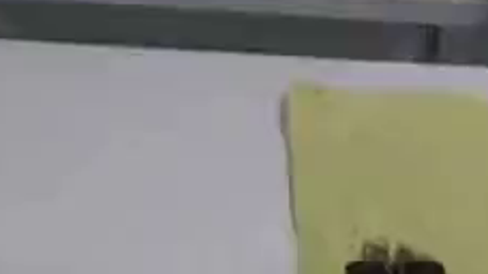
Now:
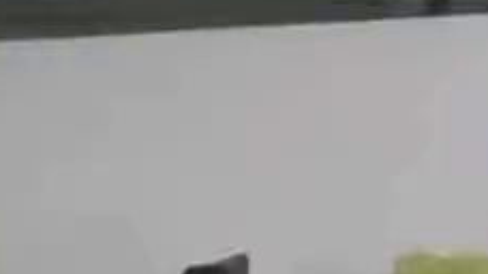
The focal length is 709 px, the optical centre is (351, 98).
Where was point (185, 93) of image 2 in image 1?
[185, 92]
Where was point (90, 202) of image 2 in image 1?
[105, 153]
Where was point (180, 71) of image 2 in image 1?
[184, 78]
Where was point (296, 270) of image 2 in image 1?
[245, 209]
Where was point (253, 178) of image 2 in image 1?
[226, 152]
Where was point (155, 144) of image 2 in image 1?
[157, 123]
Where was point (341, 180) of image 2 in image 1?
[290, 161]
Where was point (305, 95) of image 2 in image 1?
[276, 104]
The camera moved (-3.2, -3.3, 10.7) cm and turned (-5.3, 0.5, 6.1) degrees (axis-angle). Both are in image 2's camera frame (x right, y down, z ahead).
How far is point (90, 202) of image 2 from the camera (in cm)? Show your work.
Match in image 1: (105, 153)
Lens distortion: small
With the camera's turn undone = (105, 153) rotated by (5.3, -0.5, -6.1) degrees = (103, 114)
Disparity in y = 114 − 202 = -88 px
Pixels from centre = 114 − 98 = 16 px
Depth = (focal length × move down − pixels from centre × move ahead) / disparity = (709 × (-3.3) − 16 × 10.7) / (-88) = (-2339.7 − 171.2) / (-88) = -2510.9 / (-88) = 28.5 cm
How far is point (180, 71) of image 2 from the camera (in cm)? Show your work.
Match in image 1: (184, 78)
Lens distortion: small
With the camera's turn undone = (184, 78) rotated by (5.3, -0.5, -6.1) degrees = (172, 30)
Disparity in y = 30 − 71 = -41 px
Pixels from centre = 30 − 98 = -68 px
Depth = (focal length × move down − pixels from centre × move ahead) / disparity = (709 × (-3.3) − (-68) × 10.7) / (-41) = (-2339.7 − (-727.6)) / (-41) = -1612.1 / (-41) = 39.3 cm
